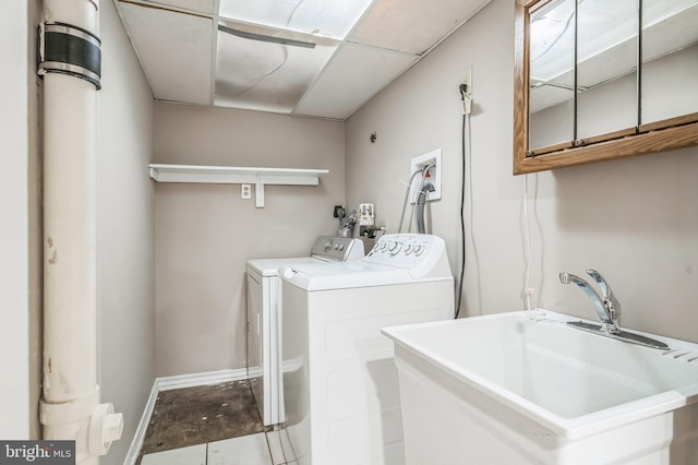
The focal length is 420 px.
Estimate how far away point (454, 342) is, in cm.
136.8
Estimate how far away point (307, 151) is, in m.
3.044
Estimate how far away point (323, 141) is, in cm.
308.9
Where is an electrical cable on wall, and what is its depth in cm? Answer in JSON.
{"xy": [462, 191], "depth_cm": 182.4}
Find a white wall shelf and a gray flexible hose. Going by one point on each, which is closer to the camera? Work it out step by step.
White wall shelf: pixel (237, 177), depth ≈ 280.0 cm
Gray flexible hose: pixel (421, 206), depth ≈ 201.9 cm
Compare the depths: 201.9 < 280.0
Closer: gray flexible hose
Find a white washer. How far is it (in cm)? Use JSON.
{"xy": [271, 319], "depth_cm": 217.5}
